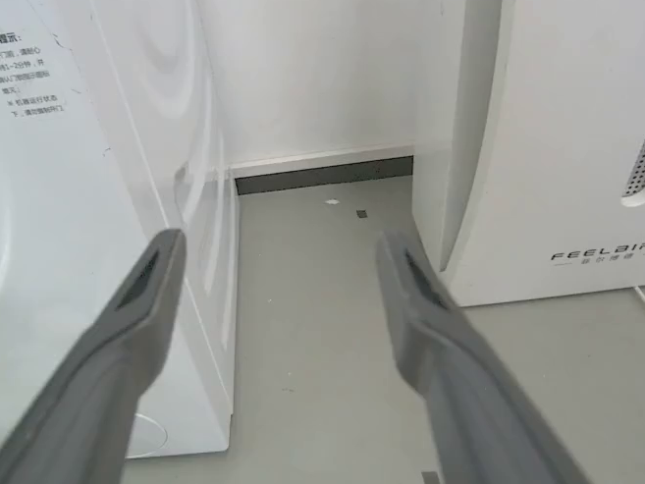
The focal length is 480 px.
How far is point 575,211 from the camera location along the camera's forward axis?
1.848 ft

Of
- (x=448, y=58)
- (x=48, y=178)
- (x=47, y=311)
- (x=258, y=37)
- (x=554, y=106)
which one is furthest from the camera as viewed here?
(x=258, y=37)

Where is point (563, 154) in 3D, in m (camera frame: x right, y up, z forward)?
(0.240, 0.089, 0.504)

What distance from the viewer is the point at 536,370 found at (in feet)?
2.04

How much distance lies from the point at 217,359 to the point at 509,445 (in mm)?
469

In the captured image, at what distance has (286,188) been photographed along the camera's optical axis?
3.030 feet

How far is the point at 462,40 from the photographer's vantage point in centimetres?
46.4

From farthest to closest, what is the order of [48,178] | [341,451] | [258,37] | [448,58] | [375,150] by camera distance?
[375,150] > [258,37] > [341,451] > [448,58] > [48,178]

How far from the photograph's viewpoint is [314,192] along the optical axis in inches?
36.02

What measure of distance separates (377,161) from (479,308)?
13.11 inches

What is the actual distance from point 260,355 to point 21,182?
43.4 cm

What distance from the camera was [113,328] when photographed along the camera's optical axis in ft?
0.26

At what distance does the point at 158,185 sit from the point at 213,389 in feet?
0.75

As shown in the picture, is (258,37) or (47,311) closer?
(47,311)

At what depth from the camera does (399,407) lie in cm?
59.5

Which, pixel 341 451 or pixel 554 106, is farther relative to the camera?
pixel 341 451

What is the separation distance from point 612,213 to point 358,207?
1.311 feet

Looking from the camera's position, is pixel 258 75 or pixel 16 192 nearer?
pixel 16 192

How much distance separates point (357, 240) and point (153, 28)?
1.618ft

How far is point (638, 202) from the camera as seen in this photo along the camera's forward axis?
0.56 metres

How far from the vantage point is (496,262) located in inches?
24.26

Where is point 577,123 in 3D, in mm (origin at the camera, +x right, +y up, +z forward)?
(243, 115, 480)

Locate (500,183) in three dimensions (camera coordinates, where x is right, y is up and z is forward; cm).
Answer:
(18.5, 6.3, 52.4)
